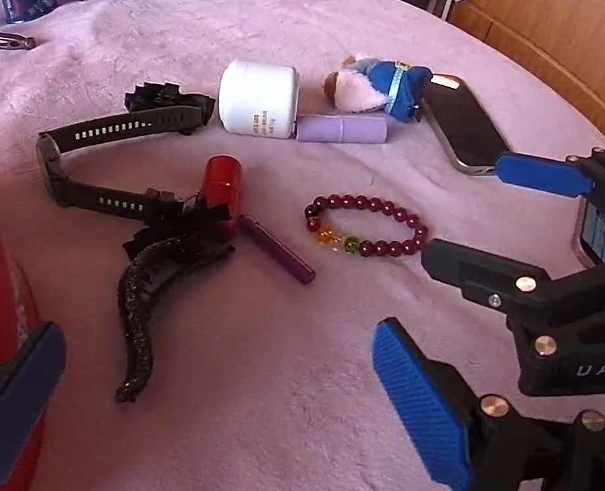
Q1. In this picture, how far from the camera is the surface at (185, 137)?
A1. In camera coordinates, the surface at (185, 137) has a depth of 0.288m.

Q2. In this picture, how far from the camera is the surface at (65, 141)?
A2. In camera coordinates, the surface at (65, 141) has a depth of 0.236m.

Q3. In this picture, how far from the camera is the surface at (29, 246)?
A3. In camera coordinates, the surface at (29, 246) has a depth of 0.195m.

Q4. In this picture, how far from the camera is the surface at (299, 130)?
A4. In camera coordinates, the surface at (299, 130) has a depth of 0.303m.

Q5. In this picture, how far from the camera is the surface at (461, 82)?
A5. In camera coordinates, the surface at (461, 82) has a depth of 0.410m.

Q6. In this picture, how far from the camera is the surface at (220, 278)?
A6. In camera coordinates, the surface at (220, 278) has a depth of 0.217m.

